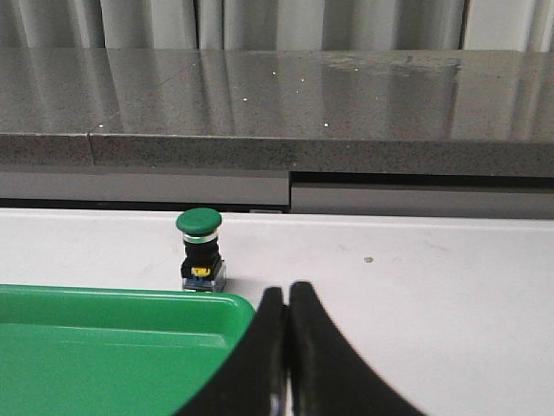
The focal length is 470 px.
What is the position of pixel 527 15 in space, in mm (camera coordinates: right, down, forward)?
(494, -378, 915)

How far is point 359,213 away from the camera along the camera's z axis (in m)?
0.562

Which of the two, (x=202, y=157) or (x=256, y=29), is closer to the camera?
(x=202, y=157)

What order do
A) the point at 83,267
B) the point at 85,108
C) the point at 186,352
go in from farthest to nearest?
the point at 85,108 → the point at 83,267 → the point at 186,352

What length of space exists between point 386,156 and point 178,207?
0.256 meters

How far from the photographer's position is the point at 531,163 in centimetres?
49.5

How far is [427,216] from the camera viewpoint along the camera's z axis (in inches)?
21.81

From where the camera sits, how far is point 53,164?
1.790 ft

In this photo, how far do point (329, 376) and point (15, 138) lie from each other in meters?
0.558

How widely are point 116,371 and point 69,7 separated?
2.962 ft

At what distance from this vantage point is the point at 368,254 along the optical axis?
1.579ft

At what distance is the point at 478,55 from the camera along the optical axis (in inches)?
36.28

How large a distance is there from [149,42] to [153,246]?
2.131 ft

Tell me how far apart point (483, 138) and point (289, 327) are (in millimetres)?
473

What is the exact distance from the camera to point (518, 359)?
1.170 feet

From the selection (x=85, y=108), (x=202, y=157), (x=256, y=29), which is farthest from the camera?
(x=256, y=29)

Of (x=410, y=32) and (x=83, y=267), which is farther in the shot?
(x=410, y=32)

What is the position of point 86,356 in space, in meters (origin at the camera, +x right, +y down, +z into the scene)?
(-0.143, 0.111, 0.364)

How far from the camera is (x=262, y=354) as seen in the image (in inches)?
3.23

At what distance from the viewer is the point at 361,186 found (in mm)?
547

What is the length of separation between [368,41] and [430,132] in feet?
1.705

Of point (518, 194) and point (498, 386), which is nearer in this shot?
point (498, 386)

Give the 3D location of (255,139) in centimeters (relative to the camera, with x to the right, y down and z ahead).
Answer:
(-2.4, -7.5, 51.3)
